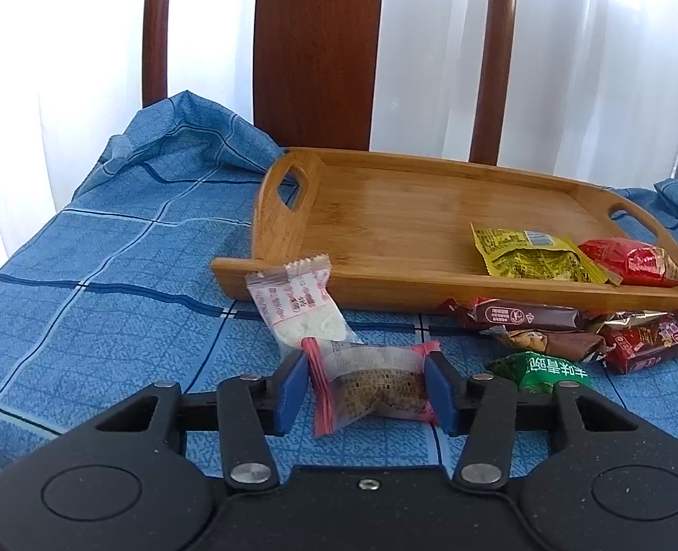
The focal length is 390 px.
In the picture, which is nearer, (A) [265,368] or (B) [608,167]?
(A) [265,368]

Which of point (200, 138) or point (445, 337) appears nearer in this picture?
point (445, 337)

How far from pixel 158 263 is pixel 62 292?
2.86 inches

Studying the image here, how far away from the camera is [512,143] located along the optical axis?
466 mm

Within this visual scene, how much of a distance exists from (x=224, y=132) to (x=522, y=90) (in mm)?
375

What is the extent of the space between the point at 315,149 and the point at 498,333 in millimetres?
306

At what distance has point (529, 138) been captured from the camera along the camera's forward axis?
0.46m

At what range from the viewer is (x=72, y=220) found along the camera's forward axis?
0.985 ft

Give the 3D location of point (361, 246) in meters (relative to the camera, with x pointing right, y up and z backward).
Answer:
(0.015, 0.020, -0.268)

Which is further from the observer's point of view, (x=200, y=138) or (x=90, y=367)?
(x=200, y=138)

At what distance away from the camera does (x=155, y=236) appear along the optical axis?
28.2cm

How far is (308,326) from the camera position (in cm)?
17.9

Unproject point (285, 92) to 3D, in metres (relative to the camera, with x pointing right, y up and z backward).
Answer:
(-0.060, 0.194, -0.385)

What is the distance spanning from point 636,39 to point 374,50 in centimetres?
44.4

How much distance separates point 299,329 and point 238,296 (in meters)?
0.06

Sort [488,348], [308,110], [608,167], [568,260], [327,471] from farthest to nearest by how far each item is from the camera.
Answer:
[608,167]
[308,110]
[568,260]
[488,348]
[327,471]

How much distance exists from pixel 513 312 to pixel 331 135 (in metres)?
0.30

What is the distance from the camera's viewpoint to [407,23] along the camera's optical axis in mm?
393

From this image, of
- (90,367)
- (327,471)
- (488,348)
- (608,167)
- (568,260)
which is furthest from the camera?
(608,167)

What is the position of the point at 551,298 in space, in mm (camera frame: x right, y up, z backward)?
(121, -14, -201)

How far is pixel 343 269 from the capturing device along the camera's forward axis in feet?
0.69

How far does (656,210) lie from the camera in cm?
41.5

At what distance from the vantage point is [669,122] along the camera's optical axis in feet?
1.35
